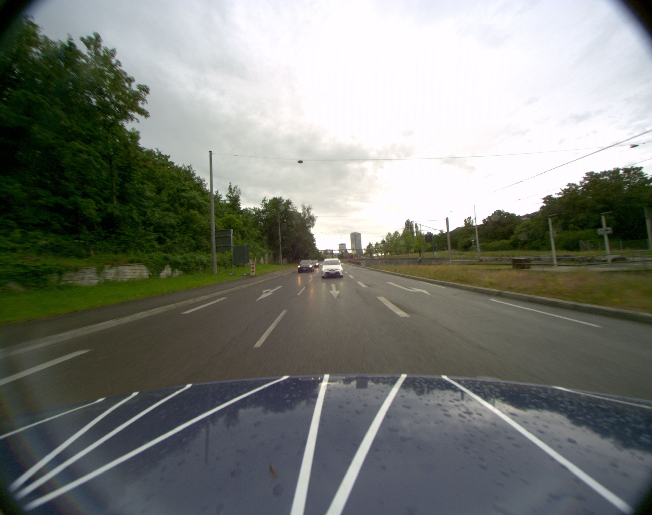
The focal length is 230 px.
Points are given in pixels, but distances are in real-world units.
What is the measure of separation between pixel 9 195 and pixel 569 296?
73.2ft

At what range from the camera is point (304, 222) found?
66884mm

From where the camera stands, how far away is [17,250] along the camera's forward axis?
986 centimetres

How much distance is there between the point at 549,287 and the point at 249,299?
1123 cm

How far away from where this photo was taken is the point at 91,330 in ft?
18.7

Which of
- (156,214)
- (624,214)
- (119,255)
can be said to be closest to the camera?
(119,255)

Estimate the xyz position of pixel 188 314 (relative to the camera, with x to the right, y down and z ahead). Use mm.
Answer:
(-4694, 1828, 7746)

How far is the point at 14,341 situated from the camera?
4951 millimetres

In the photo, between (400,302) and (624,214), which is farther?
(624,214)

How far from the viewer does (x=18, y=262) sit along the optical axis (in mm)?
8894

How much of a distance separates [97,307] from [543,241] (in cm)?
6960

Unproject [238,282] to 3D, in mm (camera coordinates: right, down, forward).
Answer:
(-6608, 1657, 17077)

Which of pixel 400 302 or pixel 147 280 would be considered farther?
pixel 147 280

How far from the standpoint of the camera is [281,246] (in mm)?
48411

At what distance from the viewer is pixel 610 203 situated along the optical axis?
38.8 m

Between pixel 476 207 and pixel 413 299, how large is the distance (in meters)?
50.8

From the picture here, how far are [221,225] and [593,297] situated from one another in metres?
30.3

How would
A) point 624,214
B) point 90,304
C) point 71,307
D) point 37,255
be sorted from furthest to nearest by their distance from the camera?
point 624,214, point 37,255, point 90,304, point 71,307

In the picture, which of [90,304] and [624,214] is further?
[624,214]

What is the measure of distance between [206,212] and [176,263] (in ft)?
51.0

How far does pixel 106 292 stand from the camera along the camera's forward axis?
10.3m

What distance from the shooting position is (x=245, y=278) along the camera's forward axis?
20.0m

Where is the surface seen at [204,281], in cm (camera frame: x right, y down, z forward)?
(-859, 147, 1598)
